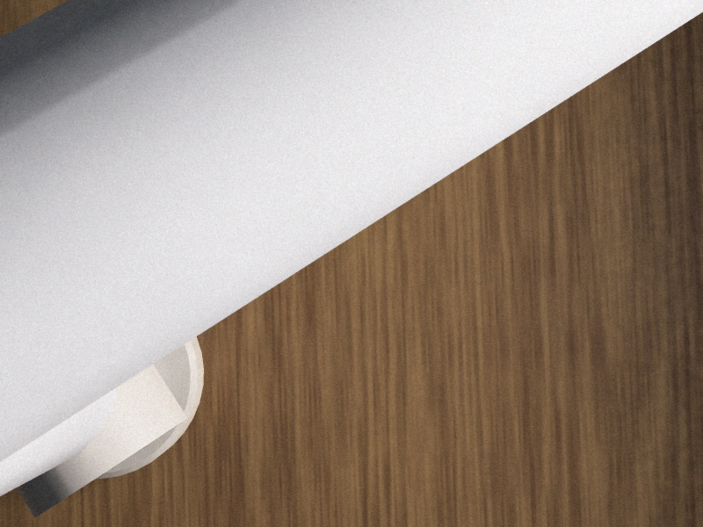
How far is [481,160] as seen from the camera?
2.197 feet

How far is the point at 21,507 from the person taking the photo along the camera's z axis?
0.66m

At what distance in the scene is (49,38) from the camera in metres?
0.19

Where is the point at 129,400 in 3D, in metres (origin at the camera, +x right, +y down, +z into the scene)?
(-0.122, 0.075, 0.524)

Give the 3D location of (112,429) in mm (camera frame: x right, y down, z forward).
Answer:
(-129, 89, 513)

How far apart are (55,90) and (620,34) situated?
0.416 ft

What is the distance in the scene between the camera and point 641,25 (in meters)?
0.22

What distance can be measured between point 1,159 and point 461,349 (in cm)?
51.3

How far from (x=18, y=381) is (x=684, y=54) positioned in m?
0.60

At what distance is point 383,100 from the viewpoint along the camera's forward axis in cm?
19.5

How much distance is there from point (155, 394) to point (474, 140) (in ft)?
1.20

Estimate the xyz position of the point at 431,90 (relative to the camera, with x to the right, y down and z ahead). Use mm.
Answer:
(17, -36, 199)

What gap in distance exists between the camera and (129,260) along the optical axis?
0.18 m

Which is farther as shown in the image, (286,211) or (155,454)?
(155,454)

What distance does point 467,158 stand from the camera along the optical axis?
8.93 inches

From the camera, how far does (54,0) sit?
0.67 meters

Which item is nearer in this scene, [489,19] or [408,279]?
[489,19]

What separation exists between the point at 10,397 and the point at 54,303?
0.02 metres

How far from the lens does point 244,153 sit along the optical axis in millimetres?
187

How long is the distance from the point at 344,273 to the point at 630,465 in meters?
0.24
